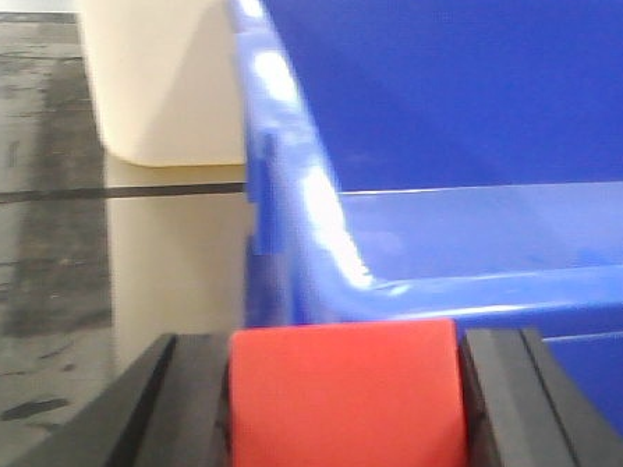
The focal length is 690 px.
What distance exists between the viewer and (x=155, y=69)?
52.0cm

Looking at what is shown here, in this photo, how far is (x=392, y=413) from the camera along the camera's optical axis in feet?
0.309

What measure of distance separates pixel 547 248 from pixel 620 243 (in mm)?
63

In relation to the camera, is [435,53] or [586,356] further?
[435,53]

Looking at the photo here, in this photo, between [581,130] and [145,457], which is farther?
[581,130]

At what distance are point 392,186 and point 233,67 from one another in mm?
158

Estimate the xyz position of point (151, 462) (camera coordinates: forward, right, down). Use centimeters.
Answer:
(8.0, -1.8, 2.6)

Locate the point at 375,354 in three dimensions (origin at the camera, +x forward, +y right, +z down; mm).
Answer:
(97, 9, 17)

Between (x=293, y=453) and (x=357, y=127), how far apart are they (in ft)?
1.477

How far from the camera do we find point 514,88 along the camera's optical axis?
53.2cm

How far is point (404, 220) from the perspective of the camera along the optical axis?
1.736 ft

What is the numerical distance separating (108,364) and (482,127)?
1.090 feet

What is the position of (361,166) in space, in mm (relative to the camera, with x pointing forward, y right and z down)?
(547, 40, -54)

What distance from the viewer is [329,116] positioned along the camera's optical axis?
51.9cm

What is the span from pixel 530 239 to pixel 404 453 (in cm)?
45.2

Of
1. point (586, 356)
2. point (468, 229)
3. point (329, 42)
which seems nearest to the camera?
point (586, 356)

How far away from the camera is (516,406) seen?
8.7 cm

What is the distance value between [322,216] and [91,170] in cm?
39.0

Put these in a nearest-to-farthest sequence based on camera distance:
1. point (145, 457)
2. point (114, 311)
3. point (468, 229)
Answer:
1. point (145, 457)
2. point (114, 311)
3. point (468, 229)

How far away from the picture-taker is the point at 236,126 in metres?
0.559

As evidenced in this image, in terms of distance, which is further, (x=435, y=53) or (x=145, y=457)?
(x=435, y=53)

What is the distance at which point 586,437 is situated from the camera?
3.20 inches

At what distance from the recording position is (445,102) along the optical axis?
52.8 centimetres
